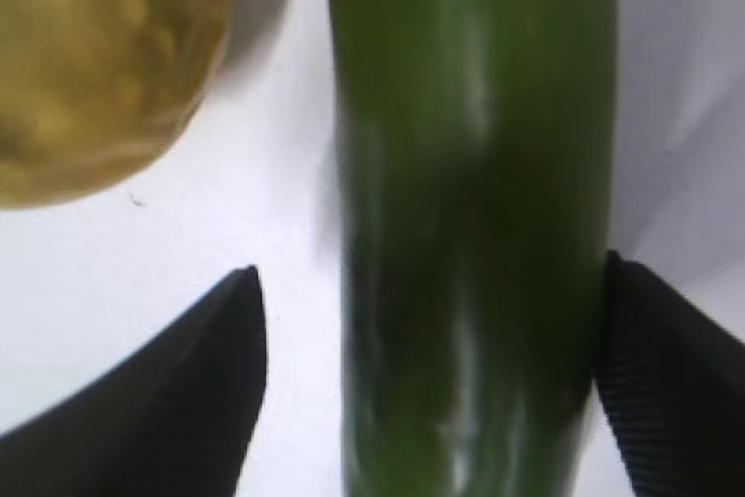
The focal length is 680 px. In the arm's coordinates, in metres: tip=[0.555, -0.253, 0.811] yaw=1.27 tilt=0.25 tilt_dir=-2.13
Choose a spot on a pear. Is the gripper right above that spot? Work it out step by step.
Pear: at (90, 22)
Spot straight below the gripper: (431, 304)
Error right in the image ≈ -0.040 m
Error up in the image ≈ 0.052 m
Image right, in the arm's axes = (cos(yaw), sin(yaw)) = (cos(1.27), sin(1.27)) = (0.296, 0.955)
Image up, in the arm's axes = (-sin(yaw), cos(yaw)) = (-0.955, 0.296)
Move = error right × image right + error up × image up = -0.040 × (0.296, 0.955) + 0.052 × (-0.955, 0.296) = (-0.061, -0.023) m
Goal = tip + move = (0.555, -0.253) + (-0.061, -0.023) = (0.494, -0.276) m
Length of the move = √((-0.061)² + (-0.023)²) = 0.065 m
Lined up (within 0.02 m)? 0.065 ≥ 0.02, so no
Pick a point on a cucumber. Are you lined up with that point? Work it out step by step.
Cucumber: at (469, 133)
Spot straight below the gripper: (431, 304)
Error right in the image ≈ 0.010 m
Error up in the image ≈ 0.040 m
Image right, in the arm's axes = (cos(yaw), sin(yaw)) = (cos(1.27), sin(1.27)) = (0.296, 0.955)
Image up, in the arm's axes = (-sin(yaw), cos(yaw)) = (-0.955, 0.296)
Move = error right × image right + error up × image up = 0.010 × (0.296, 0.955) + 0.040 × (-0.955, 0.296) = (-0.035, 0.021) m
Goal = tip + move = (0.555, -0.253) + (-0.035, 0.021) = (0.520, -0.232) m
Length of the move = √((-0.035)² + 0.021²) = 0.041 m
Lined up (within 0.02 m)? 0.041 ≥ 0.02, so no
